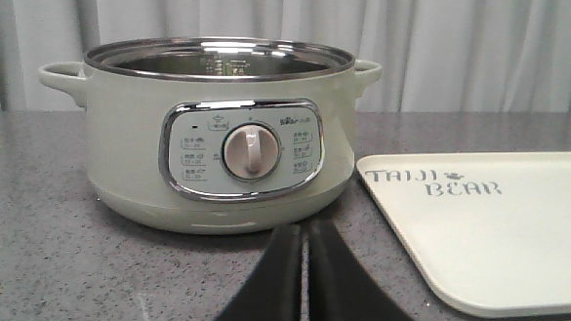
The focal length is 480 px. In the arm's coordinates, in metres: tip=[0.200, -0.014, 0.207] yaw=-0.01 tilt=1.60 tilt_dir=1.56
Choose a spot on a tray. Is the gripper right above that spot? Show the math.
Tray: pixel (517, 223)
Spot straight below the gripper: below the image
Gap right in the image: about 0.198 m
Gap up in the image: about 0.266 m
Image right, in the arm's axes = (cos(yaw), sin(yaw)) = (cos(-0.01), sin(-0.01)) = (1.000, -0.010)
Image up, in the arm's axes = (-sin(yaw), cos(yaw)) = (0.010, 1.000)
Move = gap right * image right + gap up * image up = 0.198 * (1.000, -0.010) + 0.266 * (0.010, 1.000) = (0.201, 0.264) m
Goal = tip + move = (0.200, -0.014) + (0.201, 0.264) = (0.401, 0.250) m
Length of the move = sqrt(0.201^2 + 0.264^2) = 0.332 m
Lined up (within 0.02 m)? 0.332 >= 0.02, so no
